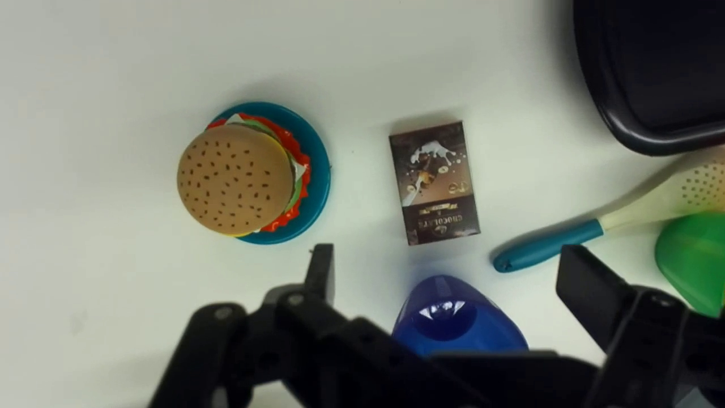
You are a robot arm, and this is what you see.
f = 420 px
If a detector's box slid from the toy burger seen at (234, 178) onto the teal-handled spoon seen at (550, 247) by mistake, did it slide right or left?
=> right
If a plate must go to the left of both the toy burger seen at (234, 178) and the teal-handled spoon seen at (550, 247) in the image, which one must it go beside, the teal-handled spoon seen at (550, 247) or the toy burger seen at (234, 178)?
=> the toy burger
